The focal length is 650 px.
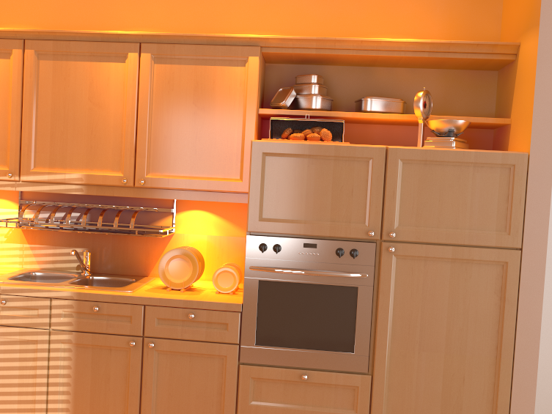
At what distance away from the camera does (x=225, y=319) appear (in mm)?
2939

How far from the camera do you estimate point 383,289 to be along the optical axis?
114 inches

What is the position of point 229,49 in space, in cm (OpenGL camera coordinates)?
(-23, 77, -317)

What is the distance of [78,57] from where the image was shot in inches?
127

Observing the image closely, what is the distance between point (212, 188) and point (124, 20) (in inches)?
43.9

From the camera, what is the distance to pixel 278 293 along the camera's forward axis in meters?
2.93

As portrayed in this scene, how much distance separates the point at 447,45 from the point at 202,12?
4.25 ft

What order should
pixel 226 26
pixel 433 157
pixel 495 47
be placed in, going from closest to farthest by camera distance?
pixel 433 157 → pixel 495 47 → pixel 226 26

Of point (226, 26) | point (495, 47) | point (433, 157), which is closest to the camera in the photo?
point (433, 157)

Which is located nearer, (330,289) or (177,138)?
(330,289)

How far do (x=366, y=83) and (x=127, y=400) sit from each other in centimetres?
200

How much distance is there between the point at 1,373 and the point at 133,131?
133 centimetres

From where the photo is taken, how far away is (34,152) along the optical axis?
325cm

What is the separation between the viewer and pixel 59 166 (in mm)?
3245

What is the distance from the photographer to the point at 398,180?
288cm

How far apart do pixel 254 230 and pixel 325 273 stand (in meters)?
0.37

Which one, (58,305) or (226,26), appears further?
(226,26)

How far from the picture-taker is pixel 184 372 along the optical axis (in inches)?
117

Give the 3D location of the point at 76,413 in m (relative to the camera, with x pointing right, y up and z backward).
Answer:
(-0.94, -0.97, -3.00)

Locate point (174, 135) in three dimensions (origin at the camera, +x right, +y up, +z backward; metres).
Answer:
(-0.50, 0.35, -3.21)

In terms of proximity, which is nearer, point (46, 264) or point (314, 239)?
point (314, 239)

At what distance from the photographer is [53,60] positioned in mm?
3230

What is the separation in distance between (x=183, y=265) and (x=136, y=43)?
112cm
